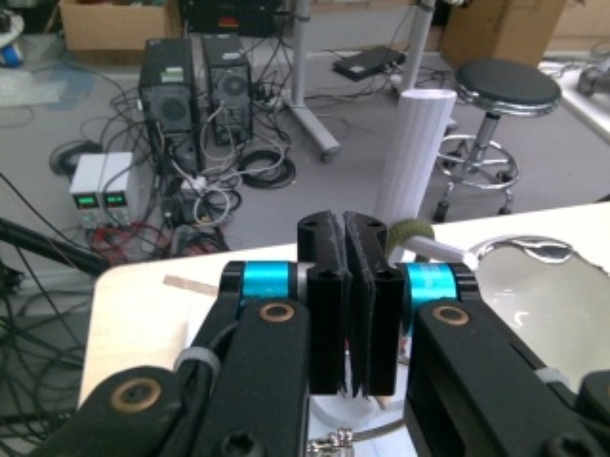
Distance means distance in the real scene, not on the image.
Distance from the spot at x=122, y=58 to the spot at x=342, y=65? 3.8 feet.
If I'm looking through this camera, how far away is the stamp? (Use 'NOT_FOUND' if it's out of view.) NOT_FOUND
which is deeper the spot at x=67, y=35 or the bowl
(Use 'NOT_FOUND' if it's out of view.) The spot at x=67, y=35.
